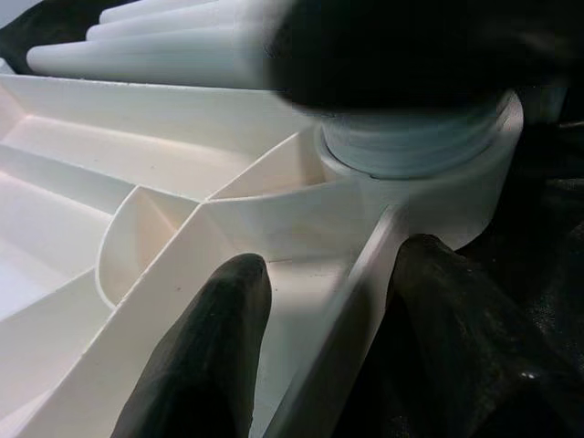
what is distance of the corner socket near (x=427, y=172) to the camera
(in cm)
9.2 centimetres.
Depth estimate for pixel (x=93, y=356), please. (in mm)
100 millimetres.
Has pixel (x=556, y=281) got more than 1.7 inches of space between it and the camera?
Yep.
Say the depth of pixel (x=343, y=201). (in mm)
107 millimetres.
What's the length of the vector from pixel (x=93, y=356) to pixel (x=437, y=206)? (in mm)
100 millimetres.
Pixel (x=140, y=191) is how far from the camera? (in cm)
14.7 centimetres.
